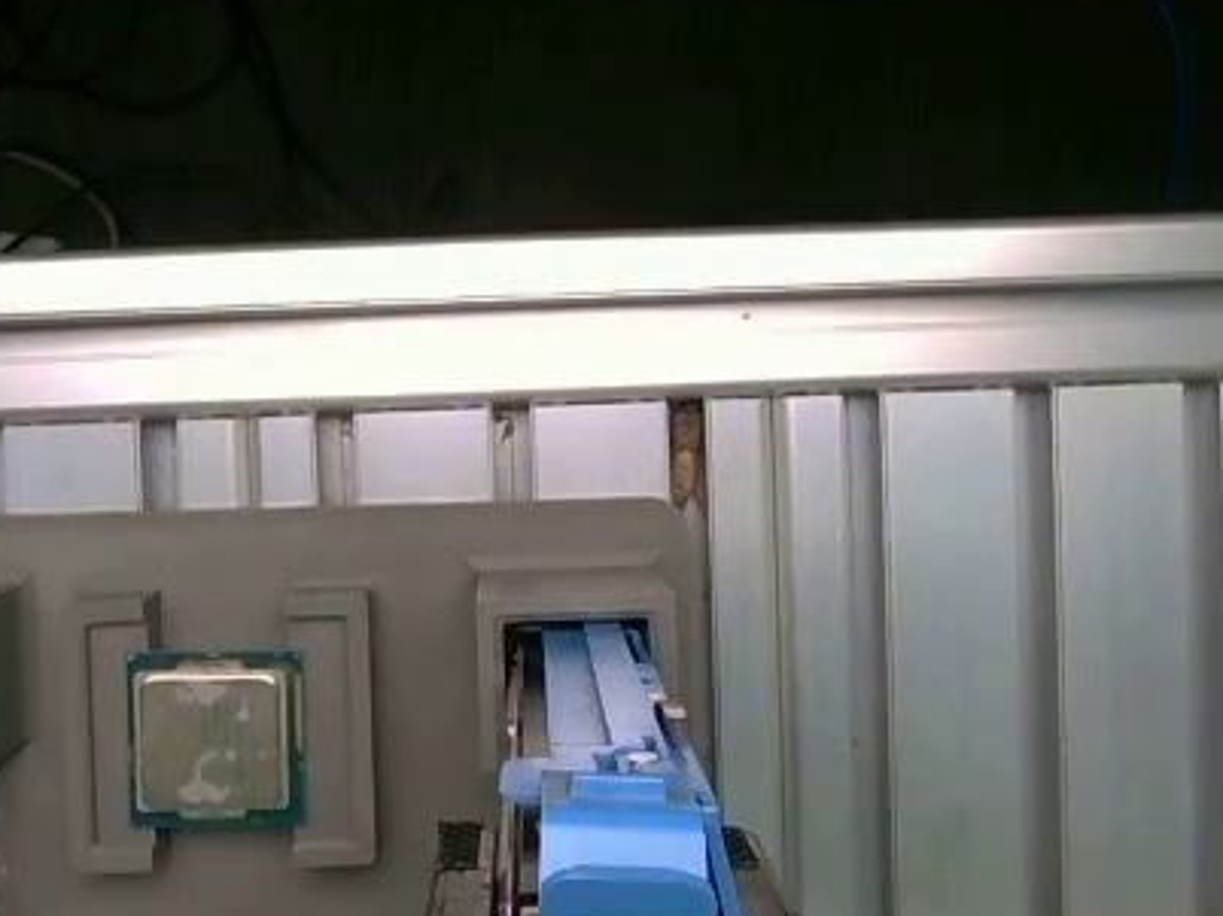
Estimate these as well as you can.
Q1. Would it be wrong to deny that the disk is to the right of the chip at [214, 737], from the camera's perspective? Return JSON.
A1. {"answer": "yes"}

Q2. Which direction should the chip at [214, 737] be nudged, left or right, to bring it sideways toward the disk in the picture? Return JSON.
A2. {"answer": "right"}

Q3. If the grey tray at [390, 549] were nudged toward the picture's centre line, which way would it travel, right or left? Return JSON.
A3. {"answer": "right"}

